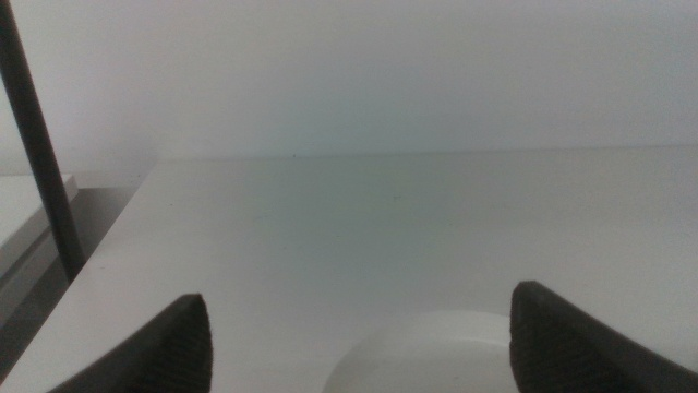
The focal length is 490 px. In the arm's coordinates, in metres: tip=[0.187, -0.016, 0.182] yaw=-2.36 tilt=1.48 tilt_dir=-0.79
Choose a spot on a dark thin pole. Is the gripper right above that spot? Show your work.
Dark thin pole: pixel (39, 164)
Where the gripper would land: below the picture
Offset right in the picture ≈ -0.262 m
Offset up in the picture ≈ 0.297 m
Picture right, in the arm's axes = (cos(yaw), sin(yaw)) = (cos(-2.36), sin(-2.36)) = (-0.710, -0.704)
Picture up, in the arm's axes = (-sin(yaw), cos(yaw)) = (0.704, -0.710)
Move = offset right × picture right + offset up × picture up = -0.262 × (-0.710, -0.704) + 0.297 × (0.704, -0.710) = (0.395, -0.026) m
Target = tip + move = (0.187, -0.016) + (0.395, -0.026) = (0.582, -0.042) m
Distance to move = √(0.395² + (-0.026)²) = 0.396 m
Lined up (within 0.02 m)? 0.396 ≥ 0.02, so no
